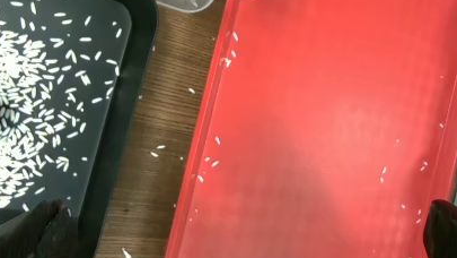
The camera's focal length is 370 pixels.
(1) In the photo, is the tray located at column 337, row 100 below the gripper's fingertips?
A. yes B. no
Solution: B
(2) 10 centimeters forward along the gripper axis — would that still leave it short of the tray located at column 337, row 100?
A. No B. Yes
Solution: B
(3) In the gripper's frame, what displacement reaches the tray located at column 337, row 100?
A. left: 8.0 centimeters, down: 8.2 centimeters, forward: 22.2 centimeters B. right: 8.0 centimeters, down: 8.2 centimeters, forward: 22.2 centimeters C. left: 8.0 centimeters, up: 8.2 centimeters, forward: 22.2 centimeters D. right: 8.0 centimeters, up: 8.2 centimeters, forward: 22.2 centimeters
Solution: B
